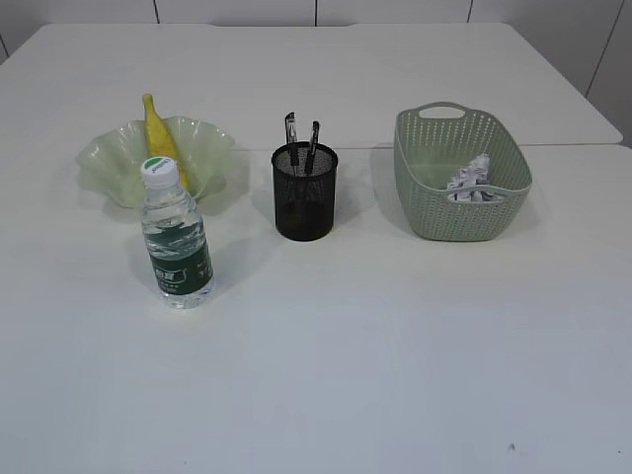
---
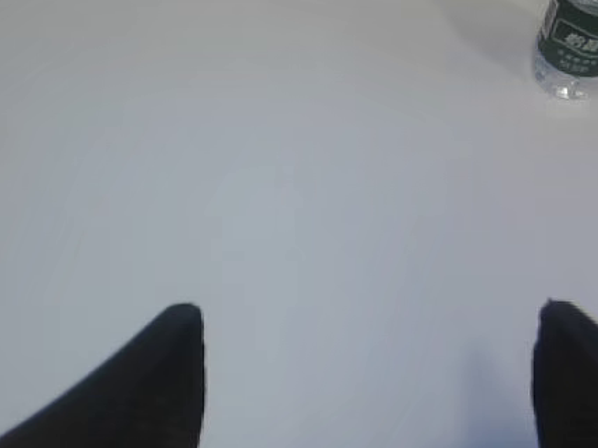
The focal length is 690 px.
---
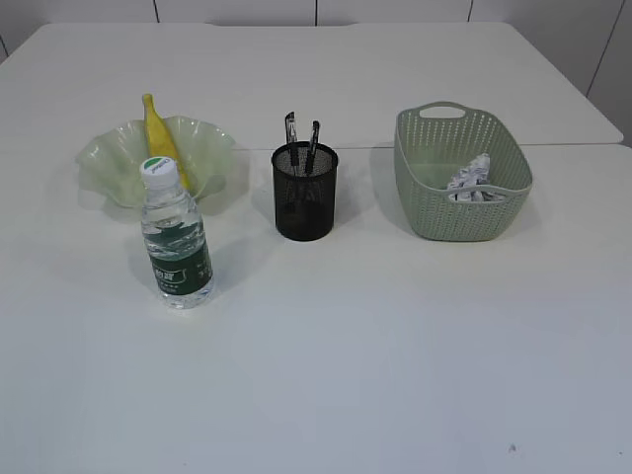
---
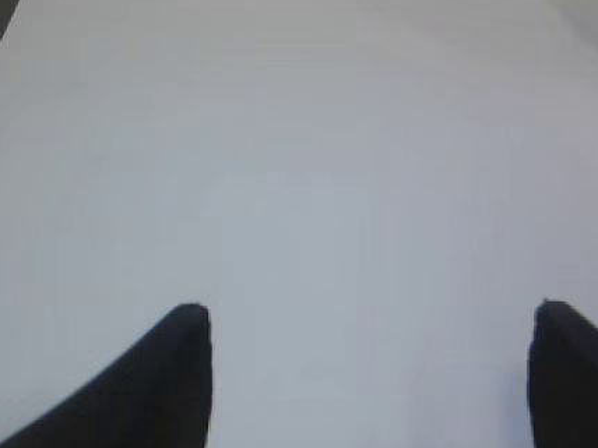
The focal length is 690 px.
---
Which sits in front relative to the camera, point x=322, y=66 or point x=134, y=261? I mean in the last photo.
Point x=134, y=261 sits closer.
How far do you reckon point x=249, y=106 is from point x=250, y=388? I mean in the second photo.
Roughly 0.193 m in a straight line.
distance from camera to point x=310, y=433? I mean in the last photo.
Close to 0.335 m.
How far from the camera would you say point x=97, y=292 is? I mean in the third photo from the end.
It's roughly 0.406 m from the lens.
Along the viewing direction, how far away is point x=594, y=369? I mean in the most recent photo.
Depth: 0.092 m.
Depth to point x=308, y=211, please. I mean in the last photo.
0.403 m or so.
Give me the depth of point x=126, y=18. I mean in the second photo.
0.516 m or so.
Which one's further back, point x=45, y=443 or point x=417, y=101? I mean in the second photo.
Farther: point x=417, y=101
